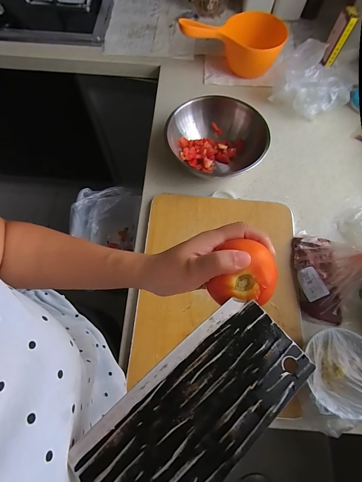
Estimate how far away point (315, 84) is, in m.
0.612
